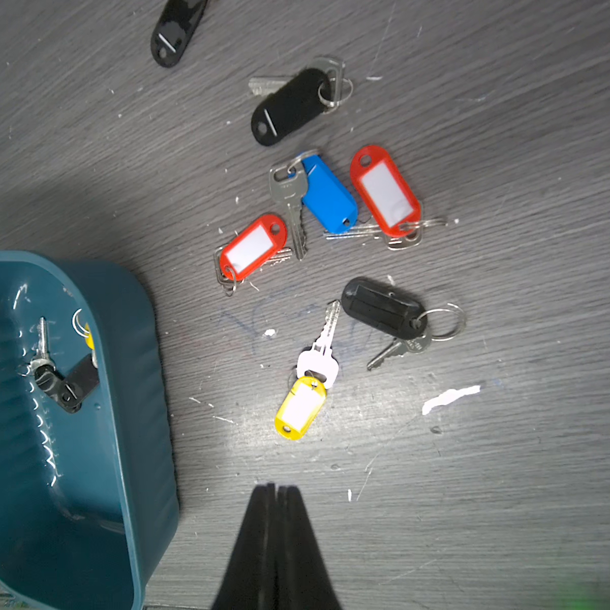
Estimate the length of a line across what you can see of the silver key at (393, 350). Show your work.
Real size ≈ 3.5 cm
Edge pixels: (372, 359), (431, 337)
Apparent size = √((431 - 372)² + (359 - 337)²) = 63 px
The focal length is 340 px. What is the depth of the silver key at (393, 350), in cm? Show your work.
Depth = focal length · real size / apparent size = 340 · 3.5 / 63 = 18.9 cm
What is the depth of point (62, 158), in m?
0.253
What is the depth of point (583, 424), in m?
0.179
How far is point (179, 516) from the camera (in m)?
0.289
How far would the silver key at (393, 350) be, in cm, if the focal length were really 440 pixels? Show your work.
Depth = focal length · real size / apparent size = 440 · 3.5 / 63 = 24.4 cm
